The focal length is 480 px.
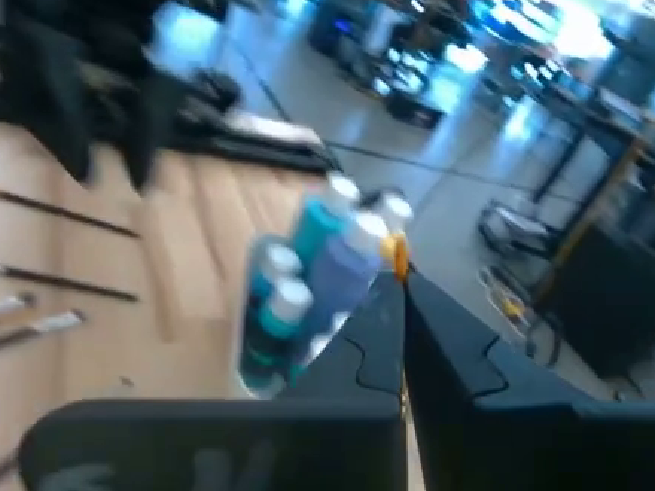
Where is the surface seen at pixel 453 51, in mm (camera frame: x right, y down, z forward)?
(1301, -1998, 4840)

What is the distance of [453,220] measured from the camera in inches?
122.23

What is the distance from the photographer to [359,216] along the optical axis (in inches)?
14.36

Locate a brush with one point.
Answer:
(401,270)

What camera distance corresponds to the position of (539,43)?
4615 mm

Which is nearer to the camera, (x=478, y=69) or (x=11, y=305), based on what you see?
(x=11, y=305)

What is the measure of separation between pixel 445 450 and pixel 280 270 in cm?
32.3

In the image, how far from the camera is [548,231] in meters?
3.106

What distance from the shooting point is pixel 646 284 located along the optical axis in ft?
6.994

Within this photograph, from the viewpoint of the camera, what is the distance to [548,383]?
60 millimetres

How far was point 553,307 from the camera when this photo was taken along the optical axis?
2.456 meters

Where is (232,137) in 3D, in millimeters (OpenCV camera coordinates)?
(-141, -163, 739)

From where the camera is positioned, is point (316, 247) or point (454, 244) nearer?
point (316, 247)

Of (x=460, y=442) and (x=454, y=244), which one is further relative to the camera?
(x=454, y=244)

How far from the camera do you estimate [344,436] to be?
0.116 ft

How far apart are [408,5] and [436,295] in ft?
16.121

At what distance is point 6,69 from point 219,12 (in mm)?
829

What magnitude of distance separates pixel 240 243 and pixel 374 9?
4.649 m
